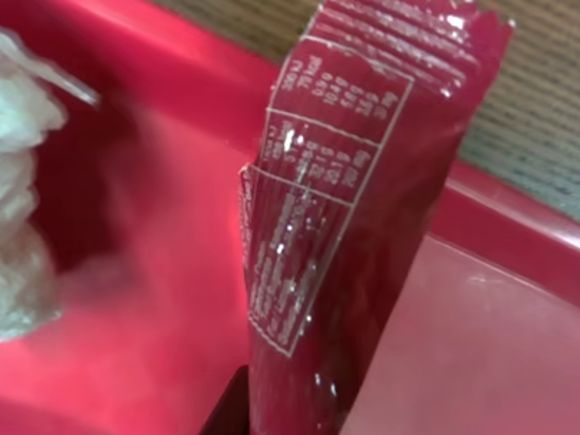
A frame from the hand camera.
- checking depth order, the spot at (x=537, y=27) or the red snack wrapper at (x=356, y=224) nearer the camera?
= red snack wrapper at (x=356, y=224)
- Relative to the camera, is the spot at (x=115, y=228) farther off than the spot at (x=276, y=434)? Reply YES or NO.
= YES
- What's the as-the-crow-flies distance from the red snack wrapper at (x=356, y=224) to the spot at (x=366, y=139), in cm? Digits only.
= 1.2
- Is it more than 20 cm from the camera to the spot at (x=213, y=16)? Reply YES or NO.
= NO
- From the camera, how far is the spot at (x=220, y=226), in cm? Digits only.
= 9.9
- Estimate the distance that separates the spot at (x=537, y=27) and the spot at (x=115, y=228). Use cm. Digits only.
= 9.9
